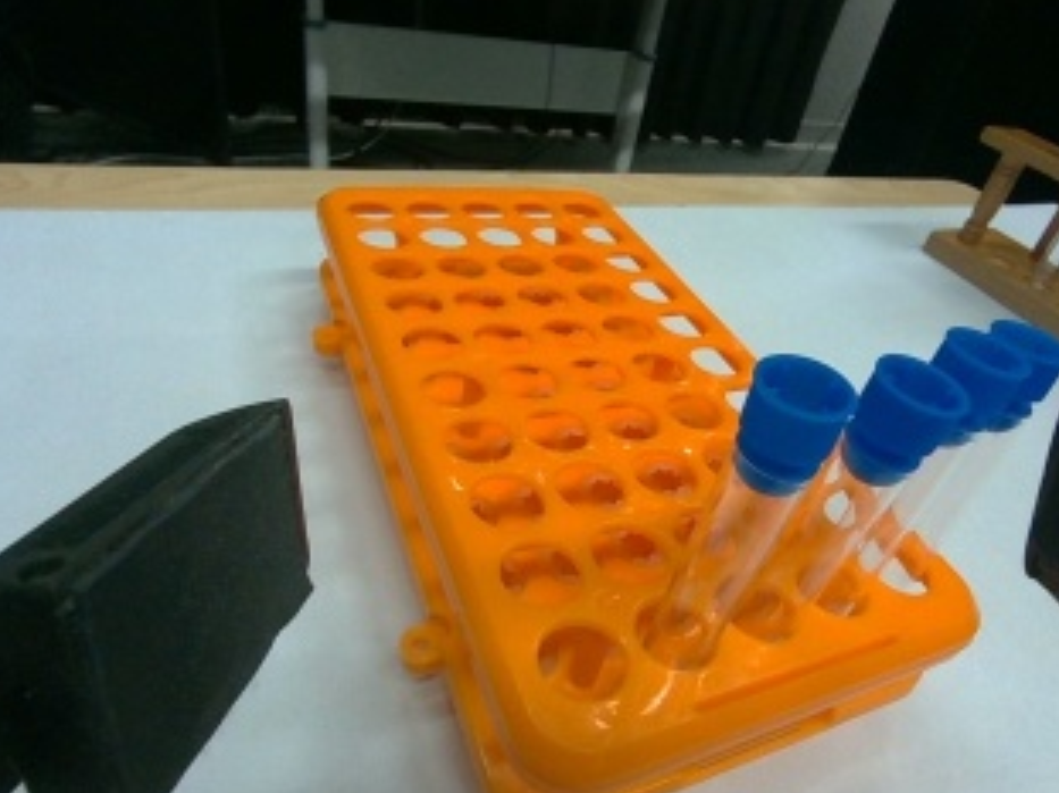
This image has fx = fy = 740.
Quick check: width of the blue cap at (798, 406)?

14 millimeters

